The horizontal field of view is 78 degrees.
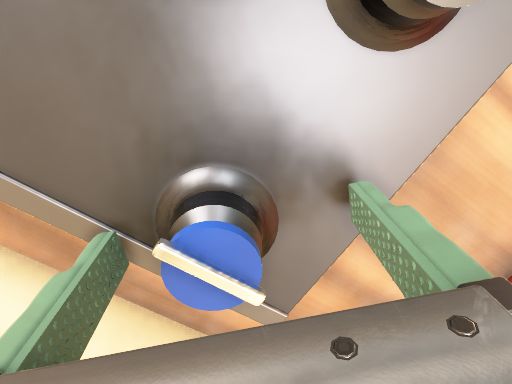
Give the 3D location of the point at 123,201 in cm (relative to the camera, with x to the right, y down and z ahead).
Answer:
(-6.7, 0.5, 15.8)

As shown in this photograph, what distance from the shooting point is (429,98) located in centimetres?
14.6

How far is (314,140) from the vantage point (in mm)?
151

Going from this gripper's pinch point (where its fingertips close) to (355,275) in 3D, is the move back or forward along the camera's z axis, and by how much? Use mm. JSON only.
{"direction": "forward", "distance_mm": 83}

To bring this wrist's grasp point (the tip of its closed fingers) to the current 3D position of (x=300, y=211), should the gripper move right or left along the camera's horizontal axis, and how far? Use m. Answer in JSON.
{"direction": "right", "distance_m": 0.034}

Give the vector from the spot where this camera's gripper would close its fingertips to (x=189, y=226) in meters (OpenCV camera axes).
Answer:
(-0.017, -0.002, -0.025)

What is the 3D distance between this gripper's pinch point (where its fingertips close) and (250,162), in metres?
0.03

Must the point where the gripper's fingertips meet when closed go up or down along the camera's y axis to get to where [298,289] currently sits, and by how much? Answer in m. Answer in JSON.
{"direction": "down", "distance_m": 0.042}

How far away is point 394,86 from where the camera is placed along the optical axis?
14.3cm

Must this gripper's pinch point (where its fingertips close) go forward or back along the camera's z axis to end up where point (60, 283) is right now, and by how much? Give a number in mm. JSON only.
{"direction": "back", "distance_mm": 38}

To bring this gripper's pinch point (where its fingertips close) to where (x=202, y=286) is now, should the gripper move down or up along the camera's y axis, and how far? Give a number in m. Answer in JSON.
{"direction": "down", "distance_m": 0.024}

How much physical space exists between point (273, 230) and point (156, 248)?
0.221 ft

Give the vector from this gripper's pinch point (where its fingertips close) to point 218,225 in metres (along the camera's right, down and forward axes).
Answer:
(-0.005, -0.003, -0.028)

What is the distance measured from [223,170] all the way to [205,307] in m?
0.06

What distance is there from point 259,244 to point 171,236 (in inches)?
1.57

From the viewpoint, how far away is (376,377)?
0.162ft

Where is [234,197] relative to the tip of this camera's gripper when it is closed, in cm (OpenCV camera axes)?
(0.0, -1.3, -0.4)

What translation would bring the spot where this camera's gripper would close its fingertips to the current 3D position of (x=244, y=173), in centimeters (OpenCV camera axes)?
(0.4, -2.5, 0.4)

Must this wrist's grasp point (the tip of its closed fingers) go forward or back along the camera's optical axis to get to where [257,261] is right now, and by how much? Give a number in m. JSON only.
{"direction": "back", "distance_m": 0.023}

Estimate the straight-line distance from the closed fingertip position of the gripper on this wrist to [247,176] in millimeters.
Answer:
25
